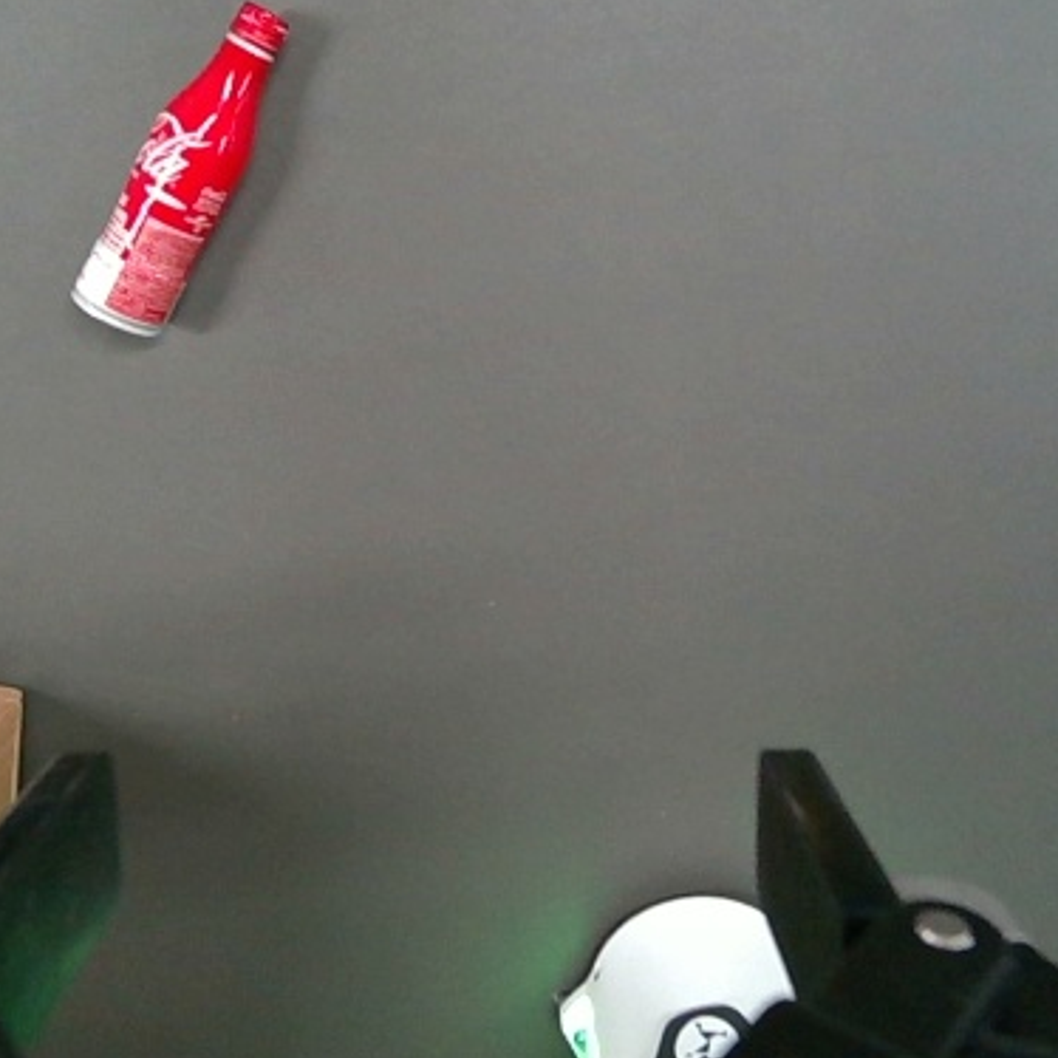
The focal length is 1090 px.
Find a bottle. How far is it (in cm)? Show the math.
Position in the image: (193, 154)
Opposite edges: (110, 324), (267, 11)
Span in pixels = √((267 - 110)² + (324 - 11)²) = 350 px
True span ≈ 18.9 cm
Depth = focal length × true span / span in pixels = 1090 × 18.9 / 350 = 58.9 cm
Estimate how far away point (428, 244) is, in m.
0.629
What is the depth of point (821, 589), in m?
0.673
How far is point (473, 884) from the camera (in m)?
0.713
